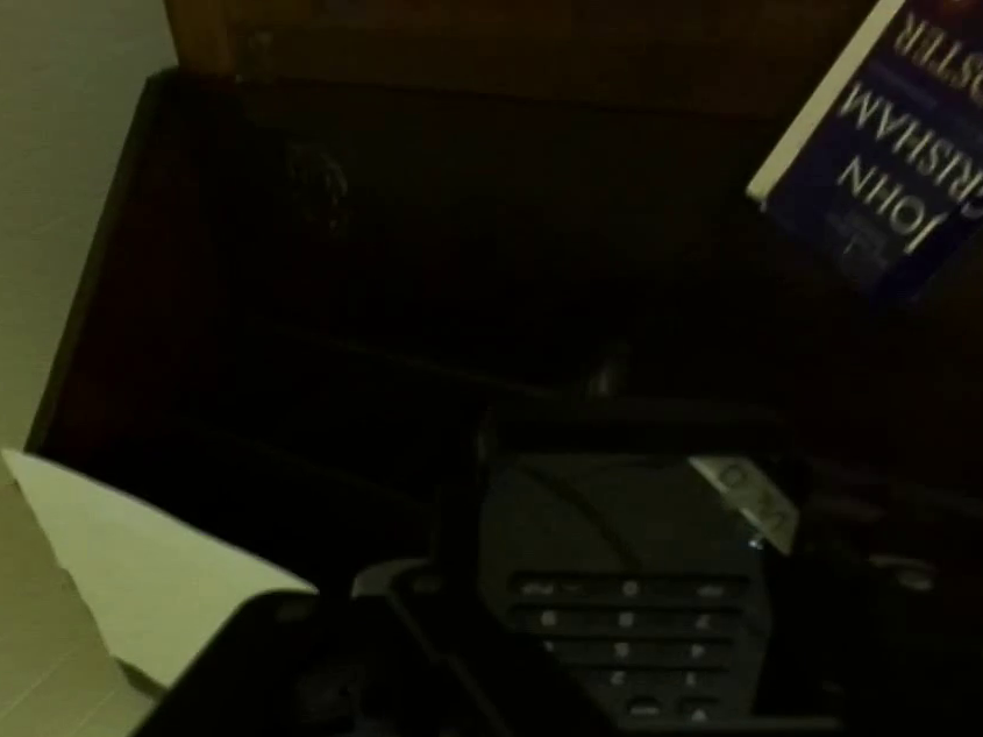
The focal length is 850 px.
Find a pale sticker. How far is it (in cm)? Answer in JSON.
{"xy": [747, 498], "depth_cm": 15.8}
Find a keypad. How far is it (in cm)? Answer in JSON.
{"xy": [627, 649], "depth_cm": 15.9}
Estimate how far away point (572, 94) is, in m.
0.507
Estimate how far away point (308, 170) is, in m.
0.654
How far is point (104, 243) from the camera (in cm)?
65.0
